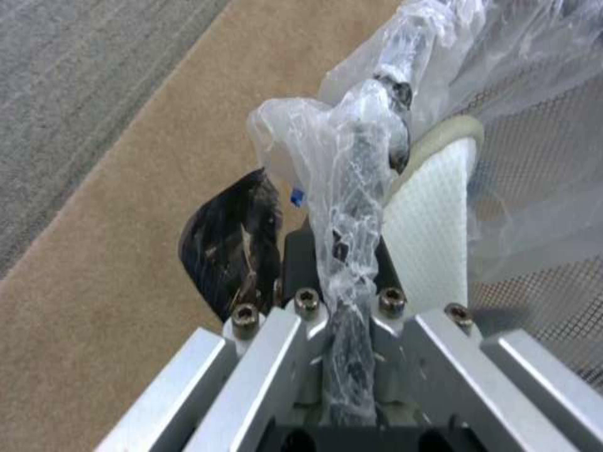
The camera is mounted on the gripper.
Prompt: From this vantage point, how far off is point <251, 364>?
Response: 7.5 centimeters, roughly.

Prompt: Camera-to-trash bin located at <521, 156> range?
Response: I'd estimate 18.0 centimeters.

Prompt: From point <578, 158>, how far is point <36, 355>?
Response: Approximately 49.8 centimeters.

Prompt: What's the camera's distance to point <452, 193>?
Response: It's about 14.8 centimeters away.

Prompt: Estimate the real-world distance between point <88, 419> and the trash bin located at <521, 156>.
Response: Around 43.3 centimeters, point to point.

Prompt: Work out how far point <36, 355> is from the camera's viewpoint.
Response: Its depth is about 33.2 centimeters.

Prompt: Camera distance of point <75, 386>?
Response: About 33.1 centimeters from the camera.

